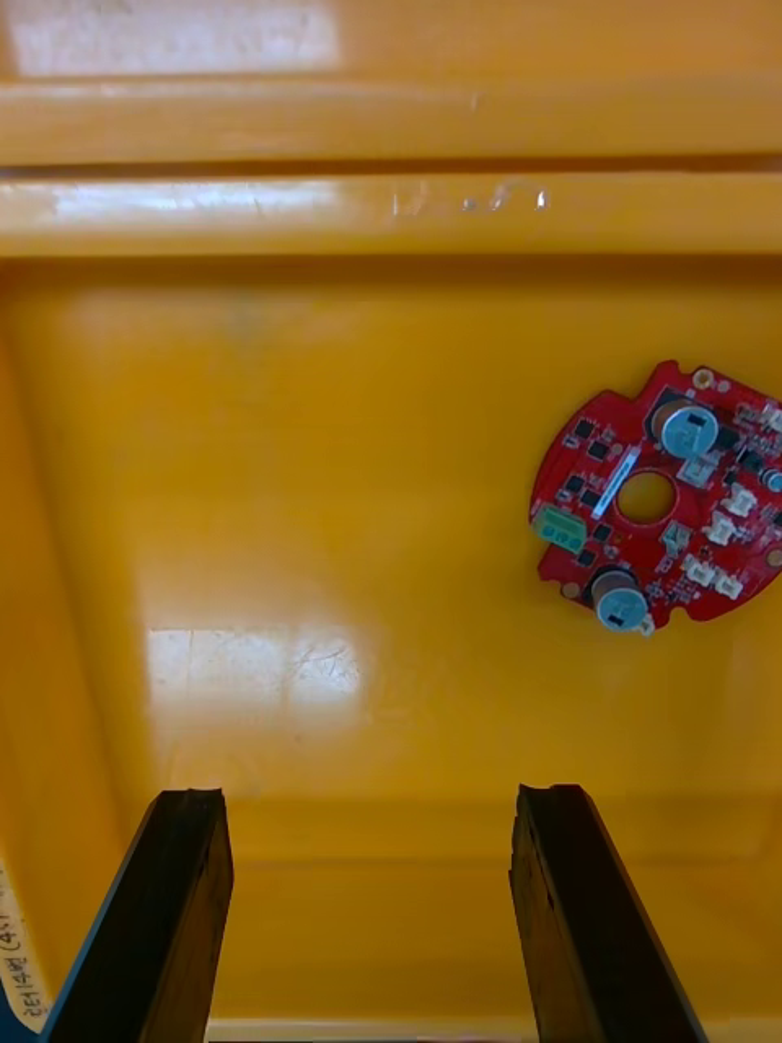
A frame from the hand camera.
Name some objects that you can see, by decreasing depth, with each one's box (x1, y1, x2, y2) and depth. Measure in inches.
1. red circuit board: [529, 362, 782, 629]; 8.6 in
2. yellow plastic bin: [0, 0, 782, 1043]; 7.9 in

